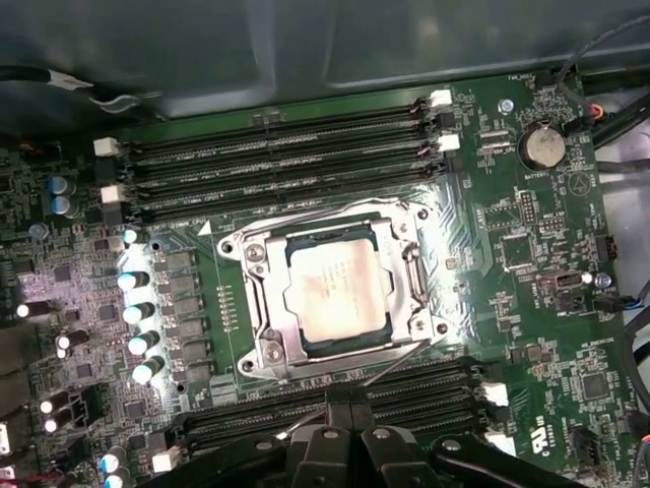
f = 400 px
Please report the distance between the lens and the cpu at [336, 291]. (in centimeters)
roughly 18.3 cm
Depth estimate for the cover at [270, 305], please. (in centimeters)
roughly 18.3 cm
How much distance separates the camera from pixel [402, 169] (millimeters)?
roughly 192 mm
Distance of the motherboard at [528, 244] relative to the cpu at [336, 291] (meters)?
roughly 0.100 m
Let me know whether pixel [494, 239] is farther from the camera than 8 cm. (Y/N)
Y
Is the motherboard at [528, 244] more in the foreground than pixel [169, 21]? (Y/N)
N
